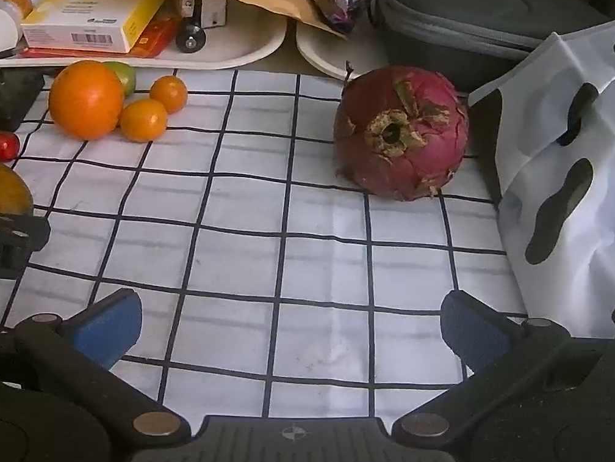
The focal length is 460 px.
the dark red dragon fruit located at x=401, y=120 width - 7 cm
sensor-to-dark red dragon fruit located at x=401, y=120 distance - 22 cm
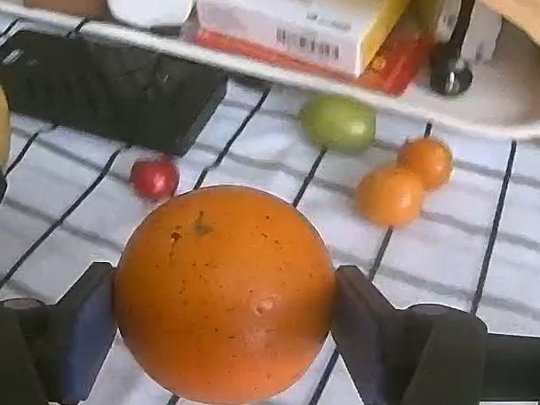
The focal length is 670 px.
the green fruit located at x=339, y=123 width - 3 cm
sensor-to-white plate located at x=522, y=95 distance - 36 cm
